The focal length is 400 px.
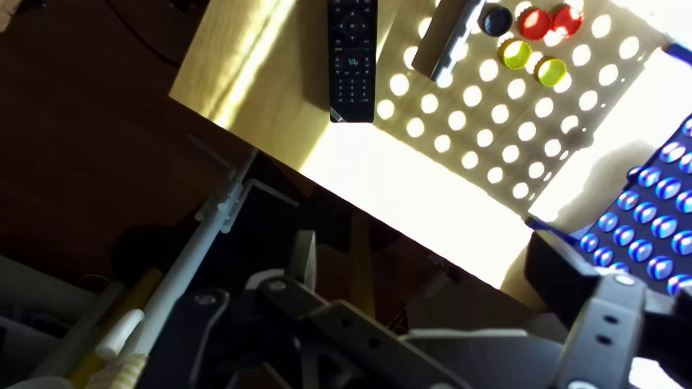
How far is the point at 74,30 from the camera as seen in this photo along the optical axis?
3.788ft

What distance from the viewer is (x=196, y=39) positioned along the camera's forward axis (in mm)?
472

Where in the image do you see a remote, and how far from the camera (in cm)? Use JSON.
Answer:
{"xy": [352, 59], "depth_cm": 45.5}

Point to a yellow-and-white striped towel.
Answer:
(127, 374)

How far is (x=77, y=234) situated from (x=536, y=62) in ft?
5.313

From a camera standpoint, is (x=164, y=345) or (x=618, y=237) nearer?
(x=164, y=345)

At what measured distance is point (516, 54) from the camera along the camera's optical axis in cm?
46.5

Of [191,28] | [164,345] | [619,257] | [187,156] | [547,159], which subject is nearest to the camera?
[164,345]

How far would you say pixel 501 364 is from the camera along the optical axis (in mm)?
87

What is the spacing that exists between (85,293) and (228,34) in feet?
4.809

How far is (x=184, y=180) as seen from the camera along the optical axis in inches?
54.11

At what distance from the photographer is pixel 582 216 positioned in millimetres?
576

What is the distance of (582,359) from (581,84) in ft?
1.662

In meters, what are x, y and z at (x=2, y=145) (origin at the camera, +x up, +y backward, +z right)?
(0.173, -1.318, -1.151)

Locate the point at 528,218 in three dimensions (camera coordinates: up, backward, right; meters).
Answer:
(-0.031, -0.577, 0.261)

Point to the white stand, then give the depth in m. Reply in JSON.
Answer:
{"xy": [203, 237], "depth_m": 0.753}

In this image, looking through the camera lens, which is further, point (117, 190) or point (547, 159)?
point (117, 190)

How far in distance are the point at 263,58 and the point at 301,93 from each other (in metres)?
0.061

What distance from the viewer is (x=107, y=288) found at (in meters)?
1.539

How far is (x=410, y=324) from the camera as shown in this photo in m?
1.480
